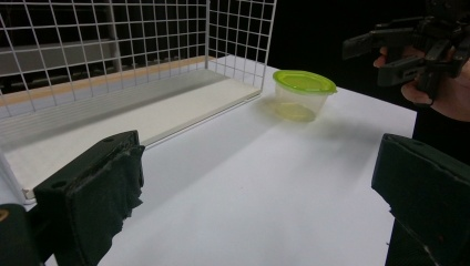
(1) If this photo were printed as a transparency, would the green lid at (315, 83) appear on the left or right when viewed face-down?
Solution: left
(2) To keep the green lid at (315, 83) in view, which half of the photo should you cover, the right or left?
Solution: left
